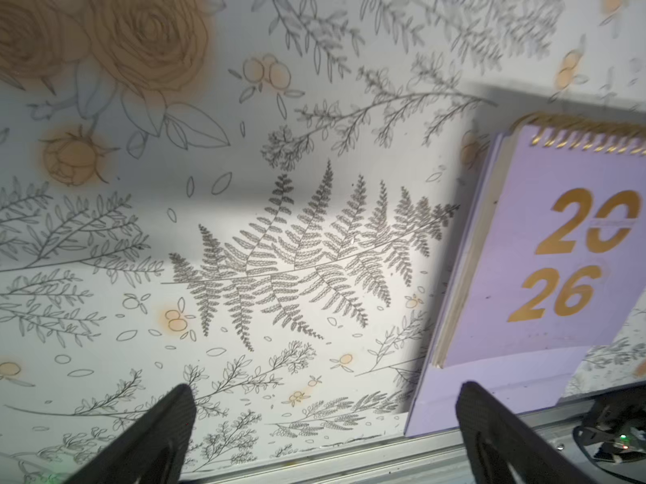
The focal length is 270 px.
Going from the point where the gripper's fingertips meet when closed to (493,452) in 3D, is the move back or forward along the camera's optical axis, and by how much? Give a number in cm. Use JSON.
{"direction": "back", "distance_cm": 1.7}

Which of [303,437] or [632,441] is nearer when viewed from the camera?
[303,437]

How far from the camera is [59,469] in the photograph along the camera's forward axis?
0.17 meters

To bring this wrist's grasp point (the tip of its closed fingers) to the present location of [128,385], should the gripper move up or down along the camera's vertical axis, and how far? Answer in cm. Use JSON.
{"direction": "down", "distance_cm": 2.7}

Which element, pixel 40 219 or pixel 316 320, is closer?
pixel 40 219

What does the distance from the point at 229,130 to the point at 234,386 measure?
14.5 cm

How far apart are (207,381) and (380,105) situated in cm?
17.7

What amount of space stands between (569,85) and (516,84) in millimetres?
34

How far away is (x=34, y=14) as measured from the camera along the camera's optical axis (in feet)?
0.30

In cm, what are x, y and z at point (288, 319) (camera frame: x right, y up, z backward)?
(-2.0, -4.4, -16.4)

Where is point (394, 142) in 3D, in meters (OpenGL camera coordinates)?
(0.036, 0.047, -0.136)

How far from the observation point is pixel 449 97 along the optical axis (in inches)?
5.26

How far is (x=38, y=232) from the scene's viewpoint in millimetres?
116

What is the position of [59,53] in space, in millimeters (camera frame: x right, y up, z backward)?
(-94, 63, -96)

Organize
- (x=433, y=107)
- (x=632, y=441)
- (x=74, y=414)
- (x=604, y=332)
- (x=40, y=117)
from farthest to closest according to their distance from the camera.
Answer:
(x=632, y=441), (x=604, y=332), (x=74, y=414), (x=433, y=107), (x=40, y=117)

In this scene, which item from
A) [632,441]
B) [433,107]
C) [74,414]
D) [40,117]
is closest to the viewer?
[40,117]

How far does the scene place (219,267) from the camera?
14.1 centimetres

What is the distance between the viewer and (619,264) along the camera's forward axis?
174 mm

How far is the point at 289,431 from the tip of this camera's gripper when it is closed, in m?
0.14

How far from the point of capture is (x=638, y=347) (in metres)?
0.28

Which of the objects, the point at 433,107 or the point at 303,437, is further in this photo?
the point at 303,437

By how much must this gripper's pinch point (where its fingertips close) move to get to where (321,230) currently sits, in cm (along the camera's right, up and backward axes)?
(-0.1, 5.5, -5.1)

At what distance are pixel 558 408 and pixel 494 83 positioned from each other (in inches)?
13.07

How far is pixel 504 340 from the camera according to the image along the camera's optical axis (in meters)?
0.18

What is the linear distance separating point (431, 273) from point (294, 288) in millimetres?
88

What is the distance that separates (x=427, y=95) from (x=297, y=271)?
0.11 metres

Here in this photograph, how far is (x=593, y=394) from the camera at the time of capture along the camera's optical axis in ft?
0.97
